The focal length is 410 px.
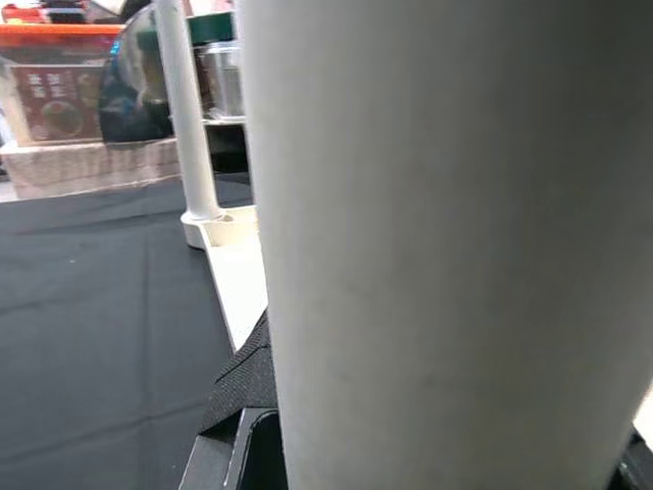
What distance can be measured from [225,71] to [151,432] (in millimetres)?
698

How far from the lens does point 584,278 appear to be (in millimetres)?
43

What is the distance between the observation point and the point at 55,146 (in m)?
1.015

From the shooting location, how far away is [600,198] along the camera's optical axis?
40 mm

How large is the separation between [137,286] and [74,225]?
0.230 metres

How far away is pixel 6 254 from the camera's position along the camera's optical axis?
1.707 ft

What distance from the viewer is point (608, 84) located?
3.6 centimetres

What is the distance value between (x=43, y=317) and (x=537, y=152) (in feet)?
1.563

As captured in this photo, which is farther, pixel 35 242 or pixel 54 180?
pixel 54 180

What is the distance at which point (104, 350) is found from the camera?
35.8cm

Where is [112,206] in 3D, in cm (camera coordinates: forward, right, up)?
(66.0, -34.5, 5.5)

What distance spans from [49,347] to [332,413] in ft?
1.309

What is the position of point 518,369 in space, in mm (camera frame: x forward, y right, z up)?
(48, 22, -15)

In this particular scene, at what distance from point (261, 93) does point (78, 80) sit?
1184 mm

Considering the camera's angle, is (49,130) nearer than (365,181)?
No

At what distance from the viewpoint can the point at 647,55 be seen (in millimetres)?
36

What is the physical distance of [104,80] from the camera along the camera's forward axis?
1010mm

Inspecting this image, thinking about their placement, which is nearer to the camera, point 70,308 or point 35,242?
point 70,308

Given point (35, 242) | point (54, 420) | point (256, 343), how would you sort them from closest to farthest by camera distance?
point (256, 343) < point (54, 420) < point (35, 242)

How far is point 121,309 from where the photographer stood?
41.2 cm

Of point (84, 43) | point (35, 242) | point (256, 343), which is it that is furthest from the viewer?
point (84, 43)

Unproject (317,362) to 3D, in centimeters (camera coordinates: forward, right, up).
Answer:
(5.3, -0.1, -1.6)
